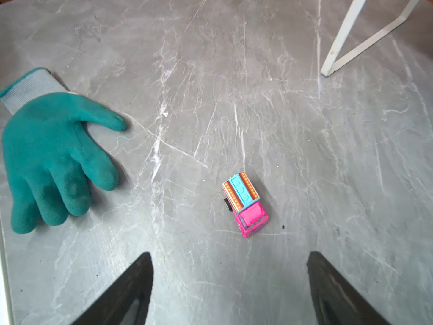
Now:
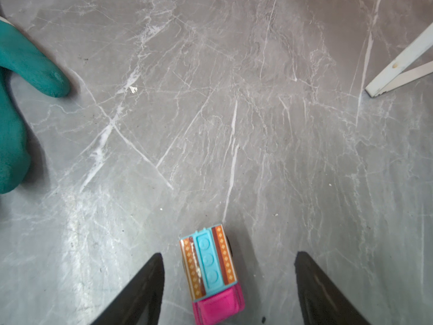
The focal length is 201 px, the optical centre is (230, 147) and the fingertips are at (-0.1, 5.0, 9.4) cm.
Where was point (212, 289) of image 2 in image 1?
[246, 203]
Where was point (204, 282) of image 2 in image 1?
[241, 201]
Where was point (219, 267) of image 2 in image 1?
[248, 191]
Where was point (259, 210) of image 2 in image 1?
[265, 166]
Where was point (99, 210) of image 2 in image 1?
[166, 190]
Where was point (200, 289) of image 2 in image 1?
[240, 204]
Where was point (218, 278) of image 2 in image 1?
[248, 197]
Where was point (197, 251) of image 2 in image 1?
[233, 187]
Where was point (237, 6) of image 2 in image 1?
[219, 41]
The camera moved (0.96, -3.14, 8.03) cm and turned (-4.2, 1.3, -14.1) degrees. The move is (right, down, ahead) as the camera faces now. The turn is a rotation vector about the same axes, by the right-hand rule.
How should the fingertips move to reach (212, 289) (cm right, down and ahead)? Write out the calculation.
Same point in image 1: (246, 203)
Lens distortion: small
Without the rotation = (246, 203) rotated by (4.2, -1.3, 14.1) degrees = (229, 189)
Parallax in y = 189 - 289 = -100 px
Pixels from centre = 189 - 147 = 42 px
Depth = (focal length * move down - pixels from centre * move ahead) / parallax = (201 * (-3.14) - 42 * 8.03) / (-100) = (-631.14 - 337.26) / (-100) = -968.4 / (-100) = 9.7 cm
Right of the camera: about -0.8 cm
Down from the camera: about 6.4 cm
From the fingertips = (right, down, depth) - fingertips = (-0.8, 6.4, 9.7) - (-0.1, 5.0, 9.4) = (-0.7, 1.4, 0.3) cm
Would closing now pinch that exact spot? maybe
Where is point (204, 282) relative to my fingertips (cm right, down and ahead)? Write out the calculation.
Same point in image 1: (241, 201)
Lens distortion: small
Without the rotation = (241, 201) rotated by (4.2, -1.3, 14.1) degrees = (225, 186)
Parallax in y = 186 - 282 = -96 px
Pixels from centre = 186 - 147 = 39 px
Depth = (focal length * move down - pixels from centre * move ahead) / parallax = (201 * (-3.14) - 39 * 8.03) / (-96) = (-631.14 - 313.17) / (-96) = -944.31 / (-96) = 9.8 cm
Right of the camera: about -1.2 cm
Down from the camera: about 6.2 cm
From the fingertips = (right, down, depth) - fingertips = (-1.2, 6.2, 9.8) - (-0.1, 5.0, 9.4) = (-1.1, 1.2, 0.4) cm
Would closing now pinch that exact spot? maybe
